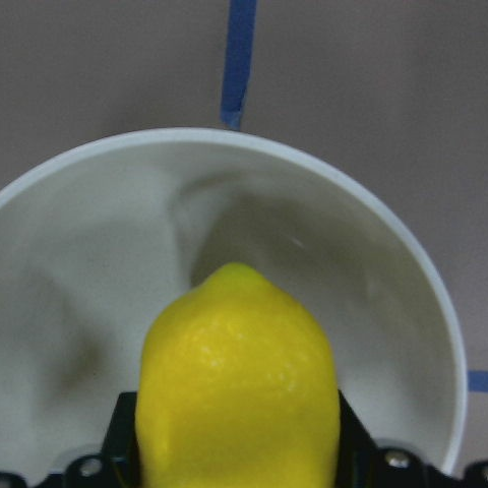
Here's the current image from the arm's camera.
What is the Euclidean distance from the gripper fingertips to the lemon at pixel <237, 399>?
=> about 3.9 cm
